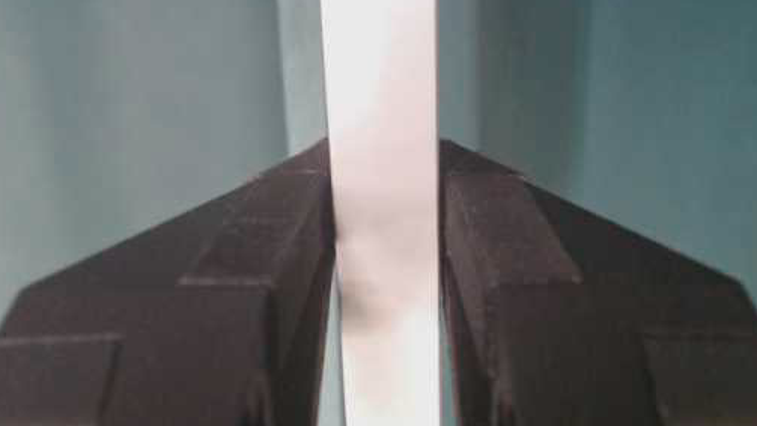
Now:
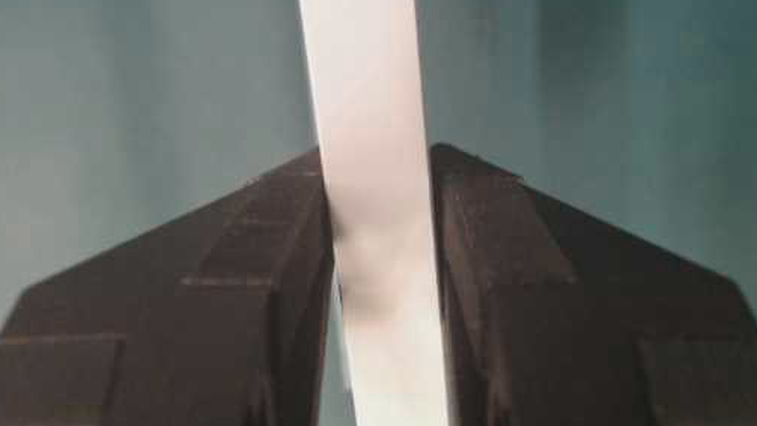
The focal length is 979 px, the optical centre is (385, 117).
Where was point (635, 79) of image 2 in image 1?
[698, 153]
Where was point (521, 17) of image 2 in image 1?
[564, 71]
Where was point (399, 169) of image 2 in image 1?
moved
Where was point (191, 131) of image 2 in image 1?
[143, 188]
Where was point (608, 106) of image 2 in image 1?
[662, 183]
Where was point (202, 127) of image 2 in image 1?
[157, 183]
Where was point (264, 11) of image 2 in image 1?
[241, 46]
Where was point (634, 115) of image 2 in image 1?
[692, 196]
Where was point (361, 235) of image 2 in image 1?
moved
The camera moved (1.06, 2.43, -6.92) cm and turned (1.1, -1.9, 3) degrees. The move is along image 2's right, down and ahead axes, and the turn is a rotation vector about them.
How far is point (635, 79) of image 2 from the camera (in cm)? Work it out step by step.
In image 1: (698, 153)
Lens distortion: small
Corrected for the turn = (698, 153) rotated by (-1.1, 1.9, -3) degrees = (736, 155)
Parallax in x = 736 - 635 = 101 px
Pixels from centre = 736 - 385 = 351 px
Depth = (focal length * move right - pixels from centre * move ahead) / parallax = (979 * 1.06 - 351 * (-6.92)) / 101 = (1037.74 - (-2428.92)) / 101 = 3466.66 / 101 = 34.3 cm
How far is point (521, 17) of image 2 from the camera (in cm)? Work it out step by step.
In image 1: (564, 71)
Lens distortion: small
Corrected for the turn = (564, 71) rotated by (-1.1, 1.9, -3) degrees = (595, 79)
Parallax in x = 595 - 521 = 74 px
Pixels from centre = 595 - 385 = 210 px
Depth = (focal length * move right - pixels from centre * move ahead) / parallax = (979 * 1.06 - 210 * (-6.92)) / 74 = (1037.74 - (-1453.2)) / 74 = 2490.94 / 74 = 33.7 cm
